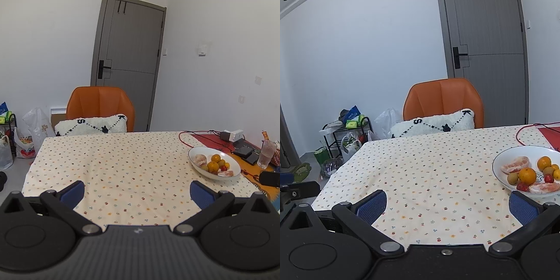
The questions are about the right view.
<question>Find the distance between the orange chair at pixel <442, 99> and the camera. (in centimeters)</question>
<answer>116 centimetres.</answer>
<question>What's the camera's distance to the surface at <343, 117>? (in centimeters)</question>
<answer>219 centimetres.</answer>
<question>What's the depth to the surface at <403, 214>? (in centimeters)</question>
<answer>39 centimetres.</answer>
<question>How much distance separates the camera from the surface at <440, 50>? (in centimeters)</question>
<answer>185 centimetres.</answer>
<question>Let me know whether the surface at <433, 164> is farther from the camera than 100 centimetres. Answer yes or no.</question>
<answer>No.</answer>
<question>quick q: the surface at <492, 64> under 350 centimetres from the cam? Answer yes or no.</question>
<answer>Yes.</answer>
<question>What's the distance from my viewpoint to the surface at <539, 51>? (in centimeters)</question>
<answer>136 centimetres.</answer>
